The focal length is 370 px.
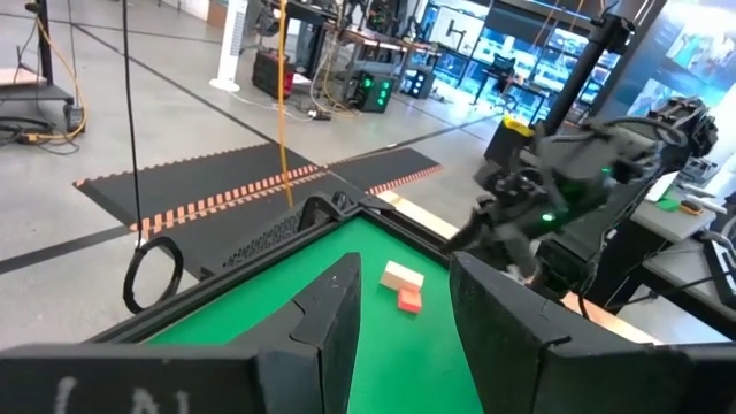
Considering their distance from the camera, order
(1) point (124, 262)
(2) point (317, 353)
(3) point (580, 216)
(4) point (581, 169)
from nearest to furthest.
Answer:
(2) point (317, 353) < (4) point (581, 169) < (3) point (580, 216) < (1) point (124, 262)

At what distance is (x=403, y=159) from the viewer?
3.54m

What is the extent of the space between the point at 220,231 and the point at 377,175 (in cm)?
150.3

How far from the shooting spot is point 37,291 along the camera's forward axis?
1.28m

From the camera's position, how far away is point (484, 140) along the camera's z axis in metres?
5.07

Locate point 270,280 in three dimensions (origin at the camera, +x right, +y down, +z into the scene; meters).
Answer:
(-0.135, 0.094, 0.503)

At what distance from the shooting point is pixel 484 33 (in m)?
4.89

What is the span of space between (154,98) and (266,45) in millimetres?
2076

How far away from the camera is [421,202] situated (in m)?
2.86

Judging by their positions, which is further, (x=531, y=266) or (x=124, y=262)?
(x=124, y=262)

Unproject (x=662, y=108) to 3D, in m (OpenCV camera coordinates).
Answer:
(0.389, -0.136, 0.490)

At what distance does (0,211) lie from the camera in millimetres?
1532

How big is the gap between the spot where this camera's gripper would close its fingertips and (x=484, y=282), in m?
0.03

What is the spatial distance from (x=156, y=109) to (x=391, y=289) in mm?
2909

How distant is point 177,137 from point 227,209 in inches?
36.31

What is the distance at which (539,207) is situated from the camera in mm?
403

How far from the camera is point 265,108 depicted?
3.54 meters

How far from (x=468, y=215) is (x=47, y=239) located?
2528 millimetres

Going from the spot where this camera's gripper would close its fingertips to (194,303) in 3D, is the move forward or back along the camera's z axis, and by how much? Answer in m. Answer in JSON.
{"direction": "forward", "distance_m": 0.310}

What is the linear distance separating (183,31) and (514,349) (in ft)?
20.18

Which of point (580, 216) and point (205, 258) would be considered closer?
point (580, 216)

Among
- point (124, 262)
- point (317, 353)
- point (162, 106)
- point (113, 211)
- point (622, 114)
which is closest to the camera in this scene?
point (317, 353)

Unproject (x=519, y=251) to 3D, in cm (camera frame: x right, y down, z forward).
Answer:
(15.3, 4.2, 38.4)

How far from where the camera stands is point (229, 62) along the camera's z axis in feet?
11.94

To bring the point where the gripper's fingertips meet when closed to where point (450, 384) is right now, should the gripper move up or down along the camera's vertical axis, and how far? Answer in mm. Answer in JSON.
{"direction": "down", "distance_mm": 193}

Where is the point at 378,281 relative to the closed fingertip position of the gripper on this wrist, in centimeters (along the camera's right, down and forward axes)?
(0.2, 9.0, 46.8)

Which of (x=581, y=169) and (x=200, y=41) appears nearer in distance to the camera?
(x=581, y=169)
